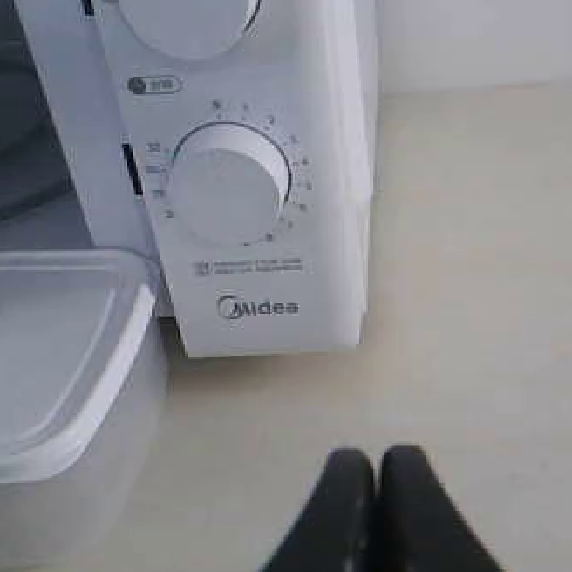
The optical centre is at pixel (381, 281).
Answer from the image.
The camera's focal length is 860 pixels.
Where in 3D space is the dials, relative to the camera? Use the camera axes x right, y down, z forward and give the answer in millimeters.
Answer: (-57, -36, 326)
